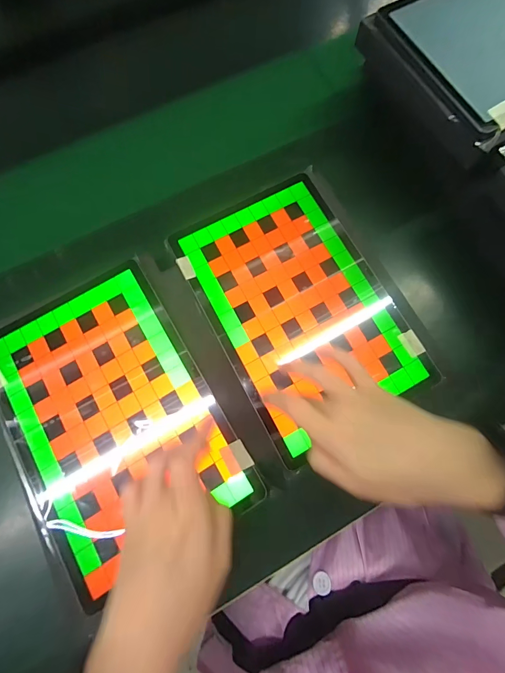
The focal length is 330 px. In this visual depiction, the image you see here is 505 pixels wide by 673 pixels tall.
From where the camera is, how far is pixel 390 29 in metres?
0.293

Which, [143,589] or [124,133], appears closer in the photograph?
[143,589]

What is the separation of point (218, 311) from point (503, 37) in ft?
1.250

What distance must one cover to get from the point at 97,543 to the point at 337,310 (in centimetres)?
28.9

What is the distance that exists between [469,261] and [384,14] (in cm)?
26.4

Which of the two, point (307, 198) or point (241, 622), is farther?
point (241, 622)

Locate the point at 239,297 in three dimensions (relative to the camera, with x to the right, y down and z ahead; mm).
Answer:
(-13, -39, 320)

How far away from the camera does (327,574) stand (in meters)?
0.362

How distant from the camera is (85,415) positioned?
30.1 cm

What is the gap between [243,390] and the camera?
304mm

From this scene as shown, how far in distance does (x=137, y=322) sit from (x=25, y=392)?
0.116 meters

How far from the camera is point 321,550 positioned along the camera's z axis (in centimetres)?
38.4

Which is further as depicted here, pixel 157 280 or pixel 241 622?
pixel 241 622

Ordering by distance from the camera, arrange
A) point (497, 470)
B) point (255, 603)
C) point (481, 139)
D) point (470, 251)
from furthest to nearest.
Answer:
point (255, 603), point (470, 251), point (481, 139), point (497, 470)

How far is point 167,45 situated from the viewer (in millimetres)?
500

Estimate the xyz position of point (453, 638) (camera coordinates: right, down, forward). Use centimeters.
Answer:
(12.7, 18.9, 21.4)

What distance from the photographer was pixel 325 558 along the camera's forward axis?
37.4 centimetres

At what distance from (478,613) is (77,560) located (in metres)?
0.290

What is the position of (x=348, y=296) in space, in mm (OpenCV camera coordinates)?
(95, -41, 318)

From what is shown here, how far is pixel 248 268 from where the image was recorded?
324mm

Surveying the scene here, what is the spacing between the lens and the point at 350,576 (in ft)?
1.172

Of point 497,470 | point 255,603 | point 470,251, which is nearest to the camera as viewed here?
point 497,470

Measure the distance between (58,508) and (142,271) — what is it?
0.219 meters
